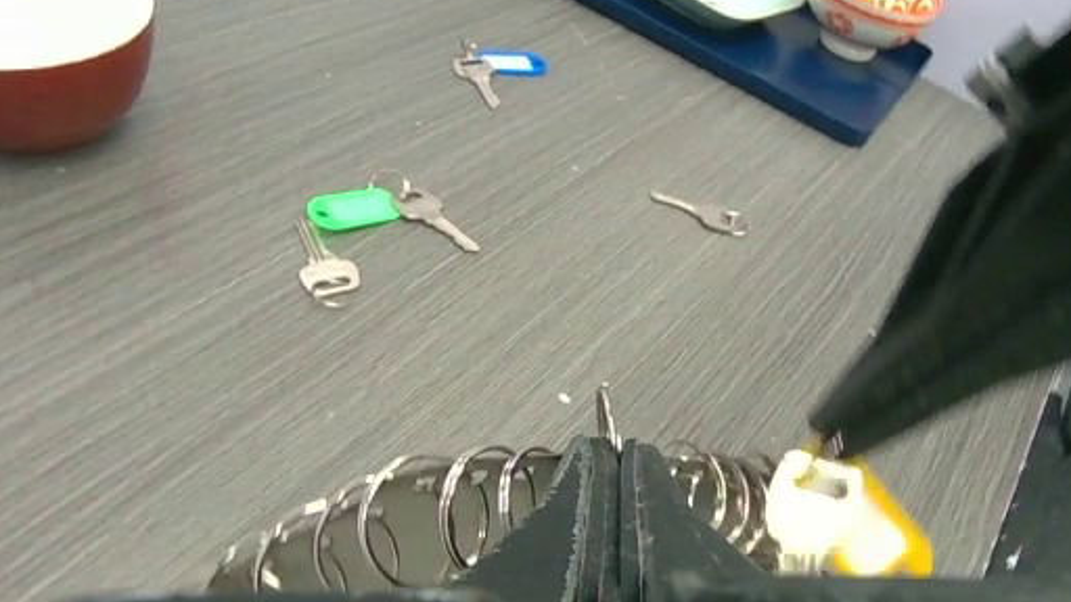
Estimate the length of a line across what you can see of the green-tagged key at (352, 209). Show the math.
Physical size ≈ 4.1 cm
Endpoints: (311, 217), (393, 202)
Size in pixels = √((393 − 311)² + (217 − 202)²) = 83 px
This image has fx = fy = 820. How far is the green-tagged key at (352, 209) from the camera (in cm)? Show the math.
Depth = focal length × physical size / size in pixels = 820 × 4.1 / 83 = 40.5 cm
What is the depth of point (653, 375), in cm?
38.1
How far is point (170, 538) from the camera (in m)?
0.272
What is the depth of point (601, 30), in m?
0.600
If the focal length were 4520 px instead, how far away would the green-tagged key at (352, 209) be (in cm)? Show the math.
Depth = focal length × physical size / size in pixels = 4520 × 4.1 / 83 = 223.3 cm
